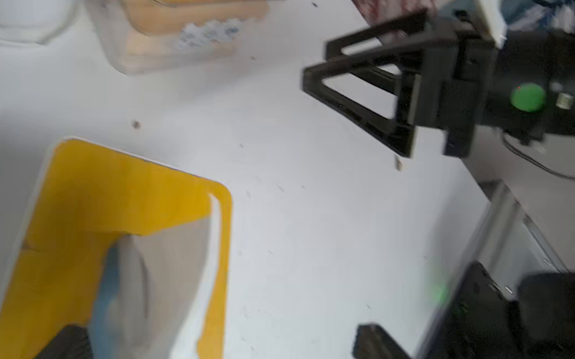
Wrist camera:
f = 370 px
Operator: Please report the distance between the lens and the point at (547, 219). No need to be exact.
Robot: about 30 inches
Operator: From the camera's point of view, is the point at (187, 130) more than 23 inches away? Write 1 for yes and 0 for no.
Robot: 0
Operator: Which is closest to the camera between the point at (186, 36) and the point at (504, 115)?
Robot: the point at (504, 115)
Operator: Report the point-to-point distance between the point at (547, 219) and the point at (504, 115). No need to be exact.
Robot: about 25 inches
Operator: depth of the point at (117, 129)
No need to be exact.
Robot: about 13 inches
